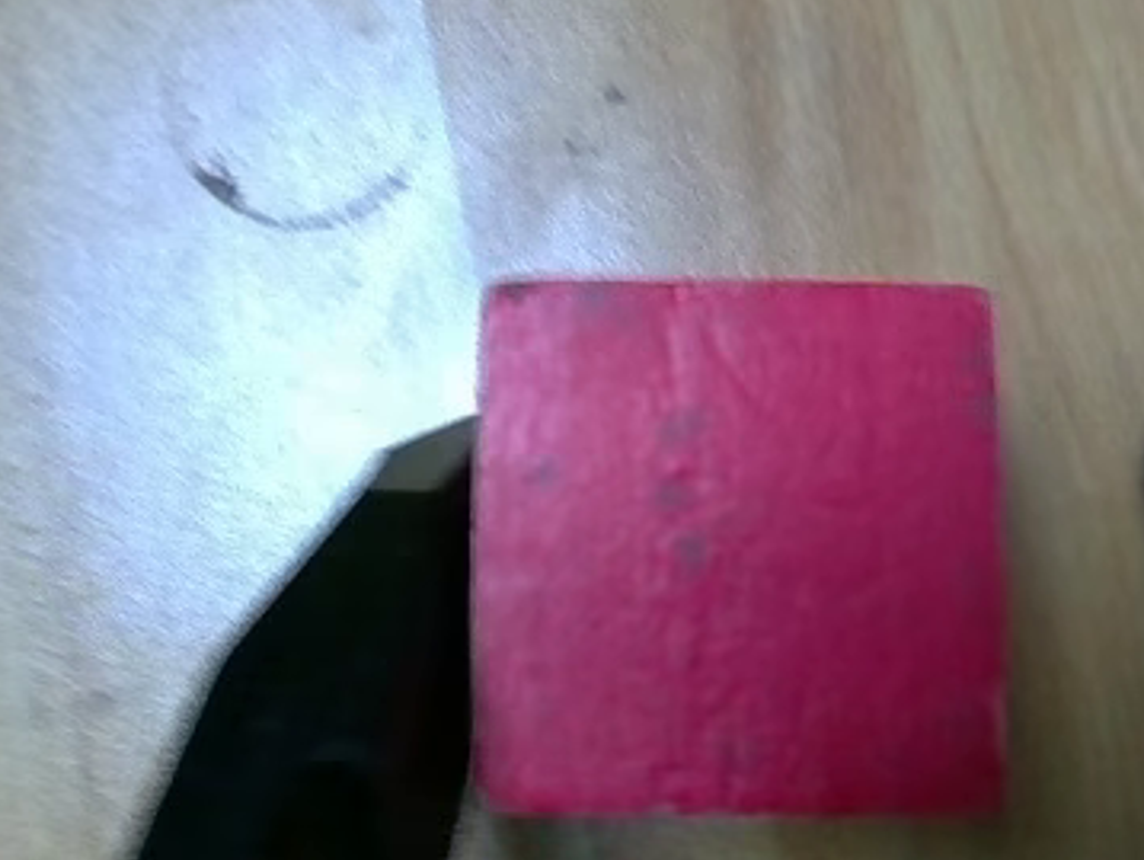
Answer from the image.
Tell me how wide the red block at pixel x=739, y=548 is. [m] Approximately 0.040 metres.
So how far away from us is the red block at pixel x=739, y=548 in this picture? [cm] Approximately 9.6 centimetres.
